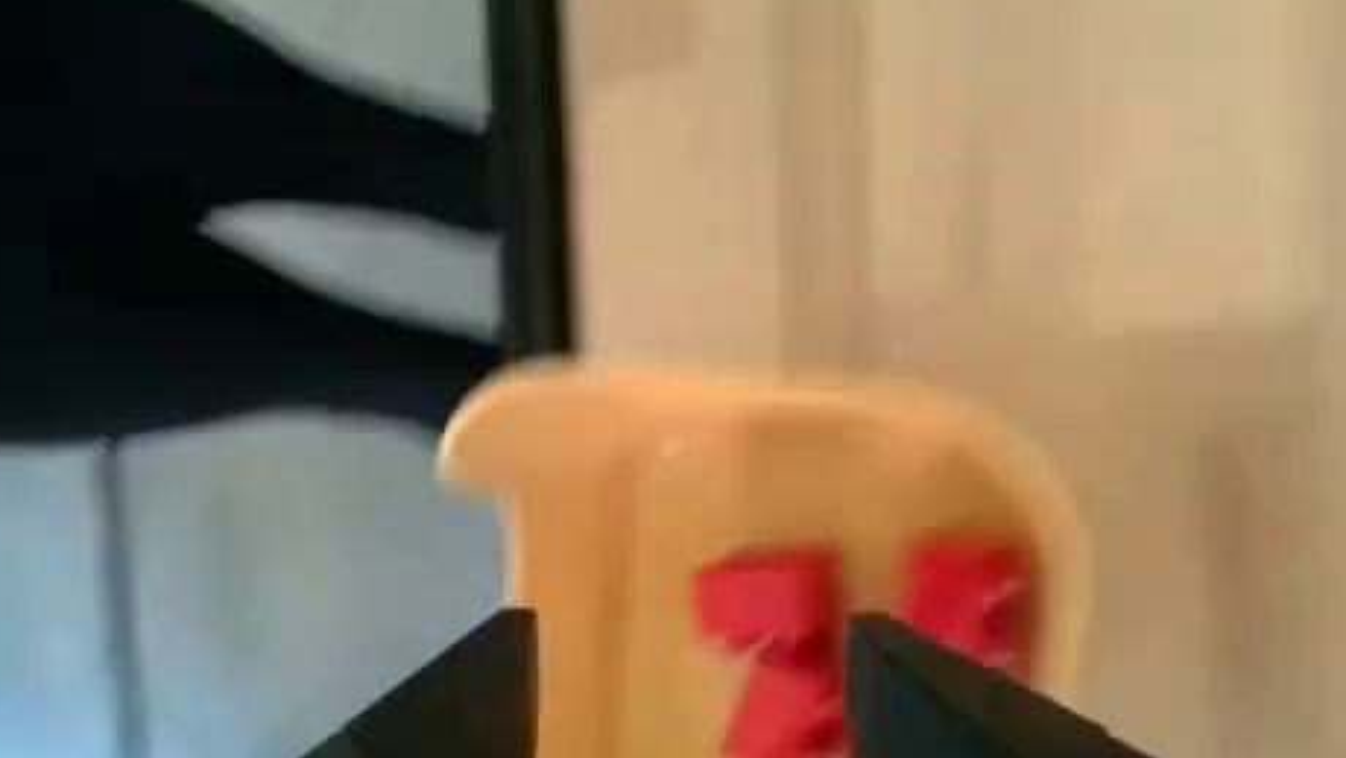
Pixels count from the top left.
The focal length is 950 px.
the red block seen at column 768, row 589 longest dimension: 3.6 cm
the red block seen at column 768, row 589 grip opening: 2.5 cm
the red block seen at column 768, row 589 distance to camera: 23.9 cm
